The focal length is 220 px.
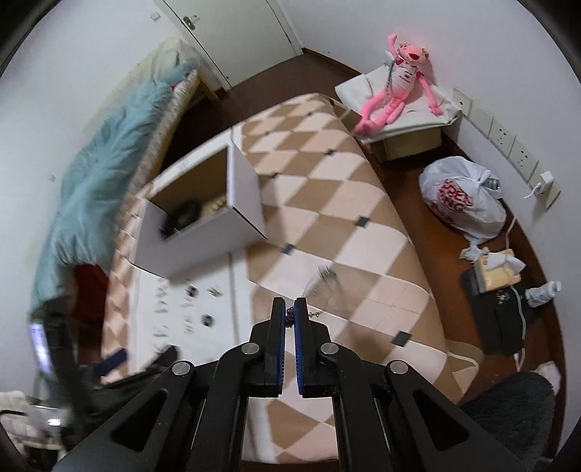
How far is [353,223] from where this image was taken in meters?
0.225

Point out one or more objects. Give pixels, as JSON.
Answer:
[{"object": "thin metal chain", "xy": [321, 281]}]

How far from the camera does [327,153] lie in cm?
28.3

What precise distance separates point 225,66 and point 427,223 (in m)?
2.333

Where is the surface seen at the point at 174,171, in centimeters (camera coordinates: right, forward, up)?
(-27.3, 46.3, 17.9)

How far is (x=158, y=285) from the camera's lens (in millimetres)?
313

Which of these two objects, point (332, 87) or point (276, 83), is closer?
point (332, 87)

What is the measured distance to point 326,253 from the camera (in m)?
0.224

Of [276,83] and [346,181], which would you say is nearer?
[346,181]

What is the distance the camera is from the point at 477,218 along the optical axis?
1.410ft

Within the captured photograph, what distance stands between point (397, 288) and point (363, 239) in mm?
59

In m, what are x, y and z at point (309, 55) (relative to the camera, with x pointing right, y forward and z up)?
(0.206, 1.647, 1.956)

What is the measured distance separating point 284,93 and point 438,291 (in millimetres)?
1562

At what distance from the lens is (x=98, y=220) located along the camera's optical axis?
1.461ft

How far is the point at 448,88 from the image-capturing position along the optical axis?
436 millimetres

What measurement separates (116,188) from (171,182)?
1.485 ft

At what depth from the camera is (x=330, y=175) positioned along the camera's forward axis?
26.4cm
